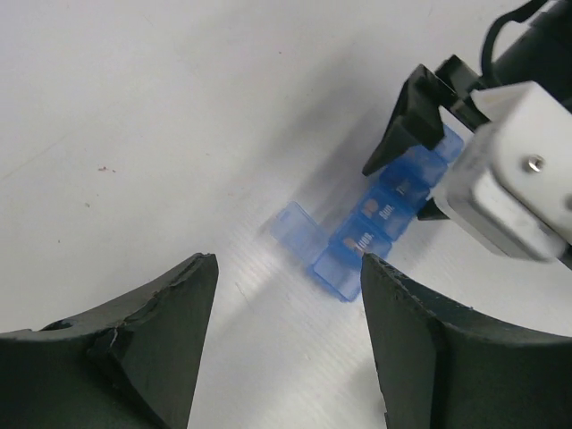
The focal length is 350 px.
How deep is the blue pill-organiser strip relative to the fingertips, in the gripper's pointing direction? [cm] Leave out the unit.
9.3
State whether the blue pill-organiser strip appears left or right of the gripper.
right
